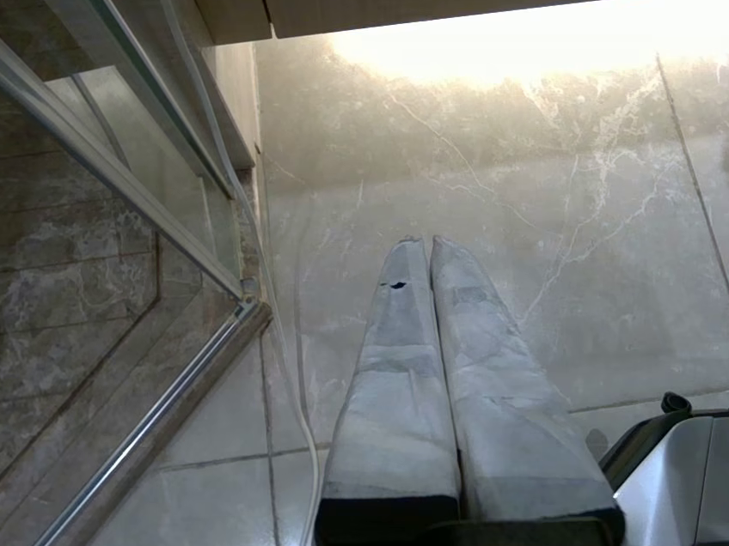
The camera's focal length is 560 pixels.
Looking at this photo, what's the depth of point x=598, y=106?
73.8 cm.
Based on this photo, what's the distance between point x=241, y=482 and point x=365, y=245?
30.5 cm.
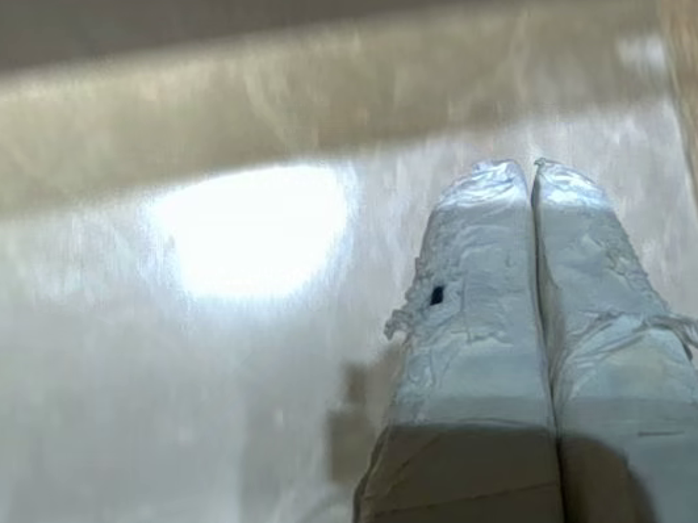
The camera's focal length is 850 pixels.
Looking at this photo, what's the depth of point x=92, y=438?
59.6 cm.
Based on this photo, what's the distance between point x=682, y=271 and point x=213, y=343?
34.5 cm.
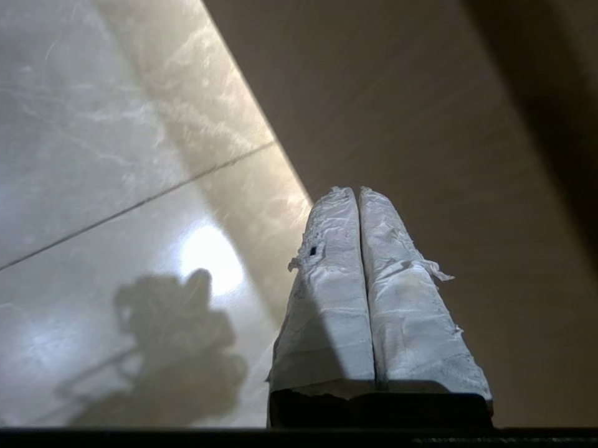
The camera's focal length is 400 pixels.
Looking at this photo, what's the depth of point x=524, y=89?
14.6 cm.
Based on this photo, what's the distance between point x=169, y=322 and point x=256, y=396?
15.6 cm.
